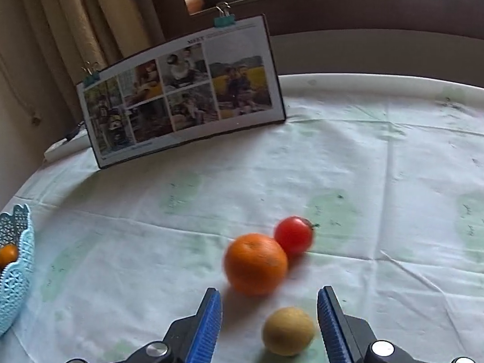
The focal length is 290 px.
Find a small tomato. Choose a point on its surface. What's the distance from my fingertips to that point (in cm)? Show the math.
Where the fingertips would meet: at (272, 301), depth ≈ 12.9 cm
Small tomato: at (294, 234), depth ≈ 18.5 cm
Ahead = object depth - fingertip depth = 18.5 - 12.9 = 5.6 cm
Right of the fingertips ≈ 1.5 cm
Down from the fingertips ≈ -2.9 cm
Total distance = √(ahead² + right² + down²) = √(5.6² + 1.5² + (-2.9)²) = 6.5 cm
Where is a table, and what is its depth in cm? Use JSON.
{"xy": [434, 176], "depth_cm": 21.8}
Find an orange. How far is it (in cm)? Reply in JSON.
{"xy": [256, 264], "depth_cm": 16.3}
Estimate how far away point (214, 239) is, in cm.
22.4
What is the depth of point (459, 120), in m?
0.27
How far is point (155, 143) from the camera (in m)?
0.36
